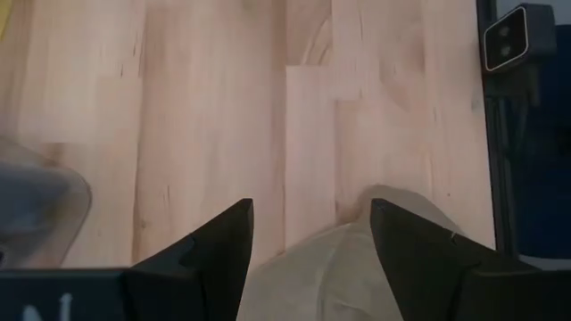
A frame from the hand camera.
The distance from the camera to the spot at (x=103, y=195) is 26.6 centimetres.
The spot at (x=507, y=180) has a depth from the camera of 27.5 centimetres.
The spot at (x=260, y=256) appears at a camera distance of 26.3 centimetres.
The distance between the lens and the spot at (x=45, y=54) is 28.0 centimetres.
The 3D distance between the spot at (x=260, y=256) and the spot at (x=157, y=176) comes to 12.2 centimetres.
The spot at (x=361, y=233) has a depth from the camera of 23.0 centimetres.
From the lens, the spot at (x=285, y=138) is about 27.6 centimetres away.
